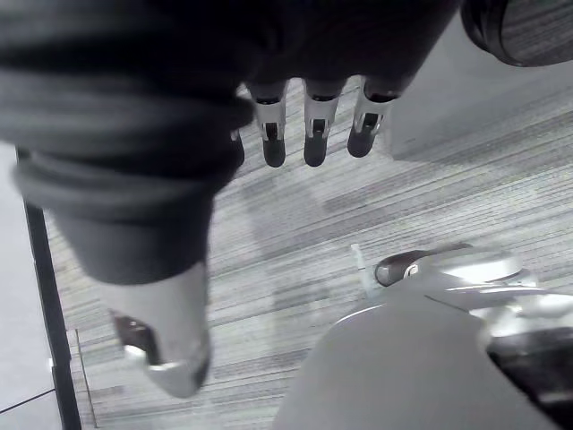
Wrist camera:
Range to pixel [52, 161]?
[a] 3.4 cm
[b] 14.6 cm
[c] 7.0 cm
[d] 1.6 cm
[c] 7.0 cm
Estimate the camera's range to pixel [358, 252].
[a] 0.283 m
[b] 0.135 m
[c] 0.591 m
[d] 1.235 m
[c] 0.591 m
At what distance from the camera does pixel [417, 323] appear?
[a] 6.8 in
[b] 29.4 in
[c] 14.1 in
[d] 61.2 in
[a] 6.8 in
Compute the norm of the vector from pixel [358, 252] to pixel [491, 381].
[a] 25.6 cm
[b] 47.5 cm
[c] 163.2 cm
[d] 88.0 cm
[b] 47.5 cm
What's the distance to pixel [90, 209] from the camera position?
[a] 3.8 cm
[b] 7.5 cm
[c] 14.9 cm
[b] 7.5 cm
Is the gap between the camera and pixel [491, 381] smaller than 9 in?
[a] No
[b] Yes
[b] Yes
